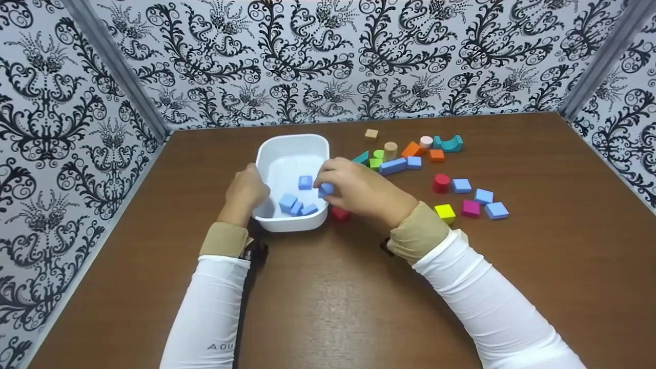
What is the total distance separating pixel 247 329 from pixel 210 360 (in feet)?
0.25

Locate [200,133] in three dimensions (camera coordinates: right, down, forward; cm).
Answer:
(-39.0, -15.1, 82.7)

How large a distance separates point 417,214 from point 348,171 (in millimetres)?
121

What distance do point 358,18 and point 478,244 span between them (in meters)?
0.53

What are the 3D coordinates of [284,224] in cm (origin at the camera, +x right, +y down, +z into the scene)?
(-8.1, 8.2, 51.2)

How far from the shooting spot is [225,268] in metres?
0.41

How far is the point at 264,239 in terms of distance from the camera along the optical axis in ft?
1.73

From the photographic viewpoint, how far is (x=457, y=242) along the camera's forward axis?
37.0 cm

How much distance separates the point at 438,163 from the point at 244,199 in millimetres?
456

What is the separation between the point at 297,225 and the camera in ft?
1.70

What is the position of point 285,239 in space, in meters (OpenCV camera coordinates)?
(-0.081, 0.113, 0.532)

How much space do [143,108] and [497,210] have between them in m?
0.93

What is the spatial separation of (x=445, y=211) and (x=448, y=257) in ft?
0.57

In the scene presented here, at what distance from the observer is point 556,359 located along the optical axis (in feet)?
1.01

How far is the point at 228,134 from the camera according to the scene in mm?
831

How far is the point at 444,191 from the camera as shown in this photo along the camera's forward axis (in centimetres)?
58.9

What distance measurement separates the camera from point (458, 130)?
728mm

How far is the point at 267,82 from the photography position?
0.71 metres
